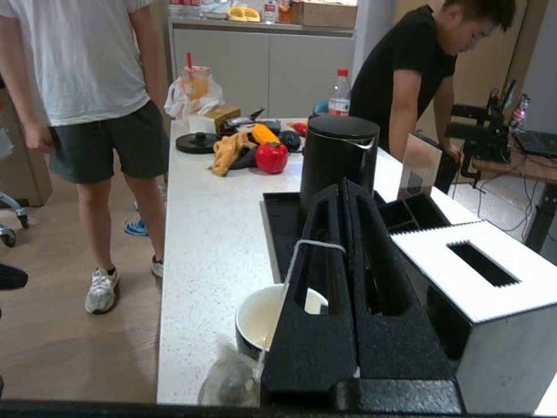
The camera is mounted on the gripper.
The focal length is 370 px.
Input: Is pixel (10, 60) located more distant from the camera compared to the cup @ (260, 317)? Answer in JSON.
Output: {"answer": true}
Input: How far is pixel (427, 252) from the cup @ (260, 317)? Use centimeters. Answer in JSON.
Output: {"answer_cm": 17.4}
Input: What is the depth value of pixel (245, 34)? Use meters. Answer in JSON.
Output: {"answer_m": 2.135}
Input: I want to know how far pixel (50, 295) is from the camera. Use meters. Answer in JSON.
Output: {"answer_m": 1.751}
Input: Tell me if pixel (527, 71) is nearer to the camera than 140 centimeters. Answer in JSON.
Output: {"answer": false}
